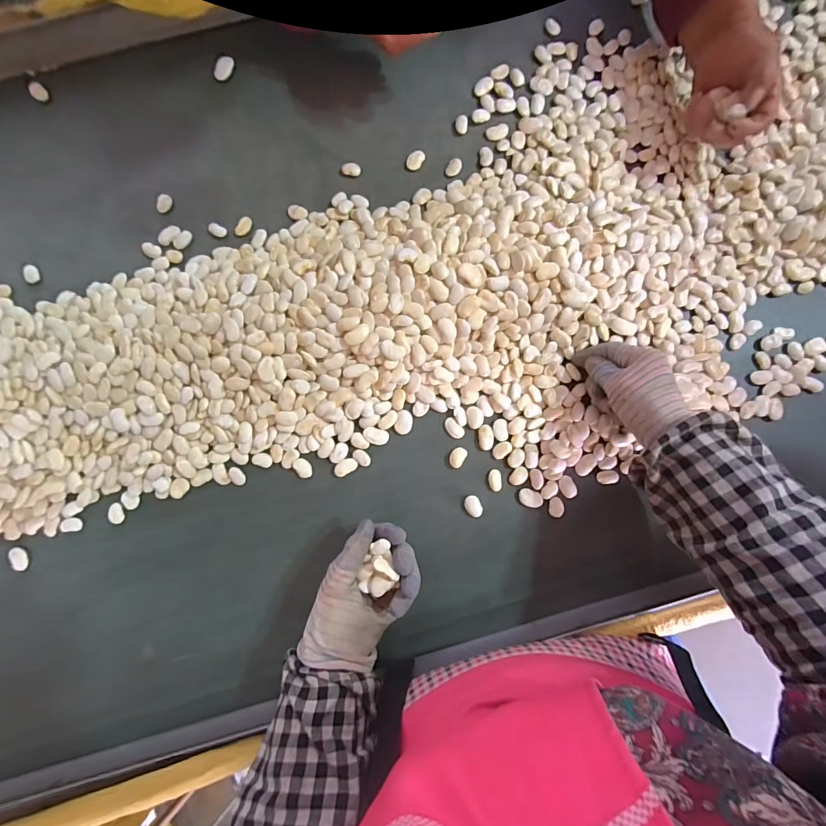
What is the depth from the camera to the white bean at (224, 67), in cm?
46.4
